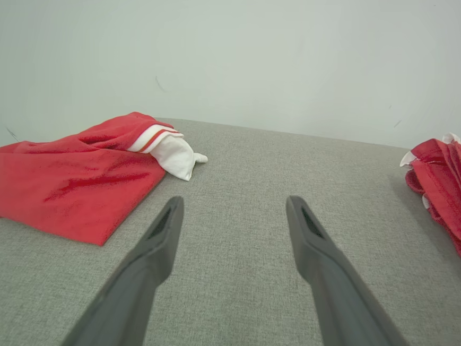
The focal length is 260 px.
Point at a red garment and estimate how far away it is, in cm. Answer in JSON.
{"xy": [73, 175], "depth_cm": 22.0}
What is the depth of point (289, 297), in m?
0.18
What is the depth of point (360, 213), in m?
0.26
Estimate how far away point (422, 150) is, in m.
0.28
